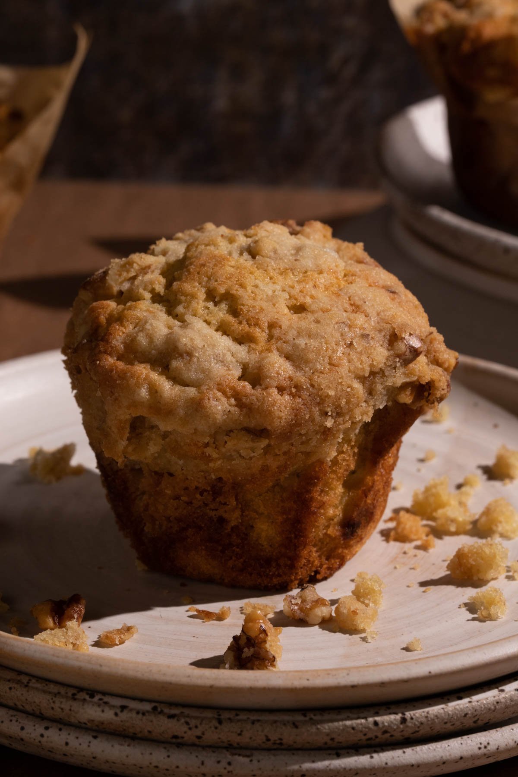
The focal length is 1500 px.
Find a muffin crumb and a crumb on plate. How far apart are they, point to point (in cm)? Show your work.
Muffin crumb: pixel (443, 506), depth: about 32.7 cm
Crumb on plate: pixel (478, 561), depth: about 30.2 cm
Offset across the image: about 1.0 cm
Depth offset = 32.7 - 30.2 = 2.5 cm
Distance = sqrt(offset across the image^2 + depth offset^2) = sqrt(1.0^2 + 2.5^2) = 2.7 cm
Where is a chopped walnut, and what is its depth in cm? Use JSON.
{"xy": [254, 645], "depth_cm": 27.2}
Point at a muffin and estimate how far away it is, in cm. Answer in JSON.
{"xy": [249, 399], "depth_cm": 28.2}
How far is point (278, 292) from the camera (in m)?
0.301
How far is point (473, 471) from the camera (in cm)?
34.5
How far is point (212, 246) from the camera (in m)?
0.313
